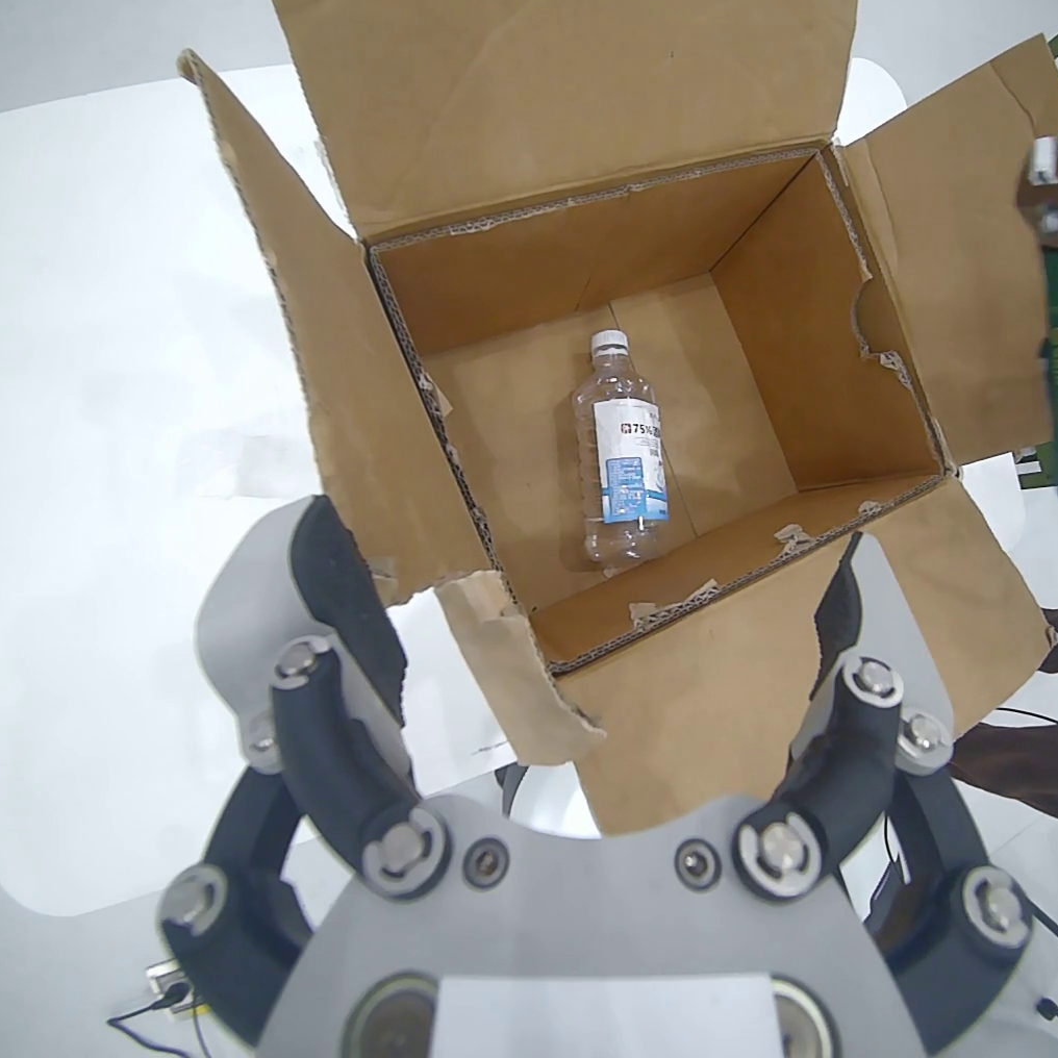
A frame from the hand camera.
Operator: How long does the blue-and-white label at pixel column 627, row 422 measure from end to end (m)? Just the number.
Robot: 0.089
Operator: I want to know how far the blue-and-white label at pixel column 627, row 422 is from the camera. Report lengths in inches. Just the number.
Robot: 14.5
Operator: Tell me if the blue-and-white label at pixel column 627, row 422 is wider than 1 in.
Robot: yes
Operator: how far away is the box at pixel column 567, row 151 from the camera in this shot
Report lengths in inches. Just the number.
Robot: 9.8
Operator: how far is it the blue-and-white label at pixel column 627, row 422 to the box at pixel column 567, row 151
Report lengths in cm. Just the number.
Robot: 17.3
